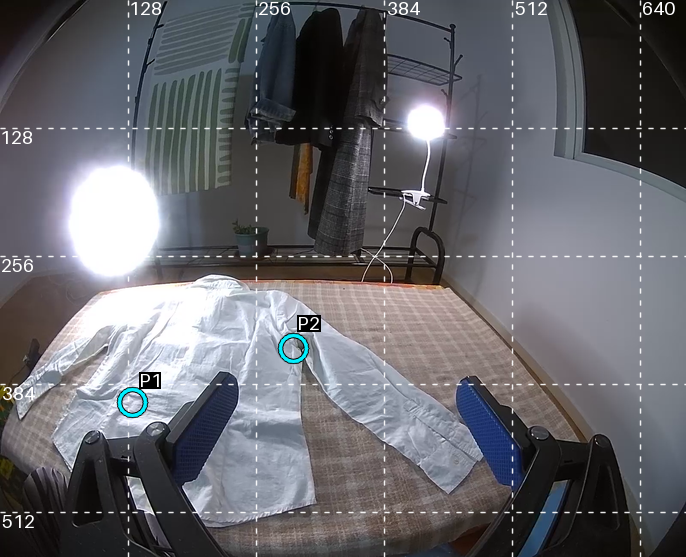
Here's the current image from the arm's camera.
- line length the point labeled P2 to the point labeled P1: 32 cm.
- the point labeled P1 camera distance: 30 cm.
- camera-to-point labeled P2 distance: 47 cm.
